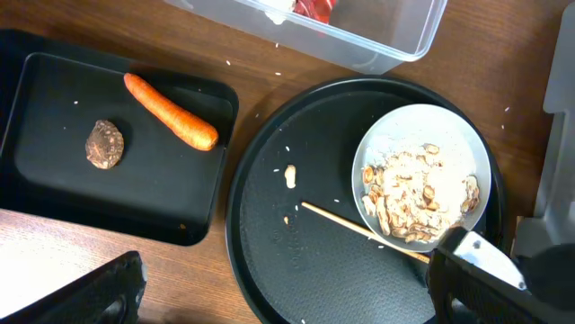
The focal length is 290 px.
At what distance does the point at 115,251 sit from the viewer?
0.351 m

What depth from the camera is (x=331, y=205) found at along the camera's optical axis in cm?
37.6

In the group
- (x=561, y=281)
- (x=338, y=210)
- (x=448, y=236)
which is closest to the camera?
(x=561, y=281)

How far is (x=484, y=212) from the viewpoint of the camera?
0.397 meters

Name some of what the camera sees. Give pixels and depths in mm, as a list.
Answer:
- shallow black tray (54, 207): 343 mm
- carrot (172, 112): 335 mm
- food crumb (289, 176): 371 mm

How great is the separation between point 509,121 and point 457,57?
0.385 ft

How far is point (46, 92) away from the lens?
346 mm

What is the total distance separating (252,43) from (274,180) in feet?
0.582

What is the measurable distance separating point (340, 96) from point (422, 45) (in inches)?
4.48

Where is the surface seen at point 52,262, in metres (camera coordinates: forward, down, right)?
(0.343, 0.119, -0.281)

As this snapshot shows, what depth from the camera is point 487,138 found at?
40.4 centimetres

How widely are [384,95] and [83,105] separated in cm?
37.6

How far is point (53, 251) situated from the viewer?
344 millimetres

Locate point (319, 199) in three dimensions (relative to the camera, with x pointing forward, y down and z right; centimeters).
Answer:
(37.5, 4.7, 4.0)

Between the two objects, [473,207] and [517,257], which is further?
[473,207]

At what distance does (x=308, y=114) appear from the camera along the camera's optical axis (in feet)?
1.228

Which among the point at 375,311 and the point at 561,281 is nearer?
the point at 561,281

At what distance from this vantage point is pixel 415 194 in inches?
14.71
